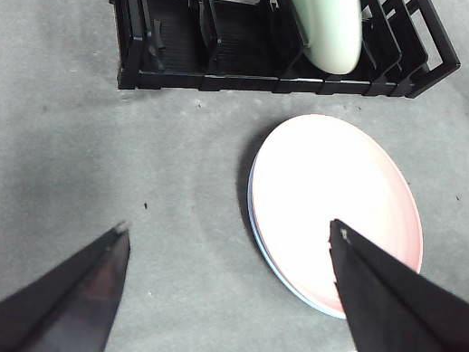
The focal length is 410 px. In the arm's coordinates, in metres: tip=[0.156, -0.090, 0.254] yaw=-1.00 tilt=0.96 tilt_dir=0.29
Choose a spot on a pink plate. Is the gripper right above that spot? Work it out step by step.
Pink plate: pixel (320, 171)
Where the gripper would land: (117, 327)
Offset right in the picture ~ 0.194 m
Offset up in the picture ~ 0.162 m
Picture right, in the arm's axes = (cos(yaw), sin(yaw)) = (cos(-1.00), sin(-1.00)) = (0.540, -0.841)
Picture up, in the arm's axes = (-sin(yaw), cos(yaw)) = (0.841, 0.540)
Move = offset right * picture right + offset up * picture up = 0.194 * (0.540, -0.841) + 0.162 * (0.841, 0.540) = (0.241, -0.076) m
New position = tip + move = (0.156, -0.090) + (0.241, -0.076) = (0.397, -0.166) m
Length of the move = sqrt(0.241**2 + (-0.076)**2) = 0.253 m
Lined up (within 0.02 m)? 0.253 >= 0.02, so no
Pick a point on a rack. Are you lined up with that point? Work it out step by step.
Rack: pixel (192, 40)
Where the gripper would land: (117, 327)
Offset right in the picture ~ 0.037 m
Offset up in the picture ~ 0.287 m
Picture right, in the arm's axes = (cos(yaw), sin(yaw)) = (cos(-1.00), sin(-1.00)) = (0.540, -0.841)
Picture up, in the arm's axes = (-sin(yaw), cos(yaw)) = (0.841, 0.540)
Move = offset right * picture right + offset up * picture up = 0.037 * (0.540, -0.841) + 0.287 * (0.841, 0.540) = (0.261, 0.124) m
New position = tip + move = (0.156, -0.090) + (0.261, 0.124) = (0.417, 0.034) m
Length of the move = sqrt(0.261**2 + 0.124**2) = 0.289 m
Lined up (within 0.02 m)? 0.289 >= 0.02, so no
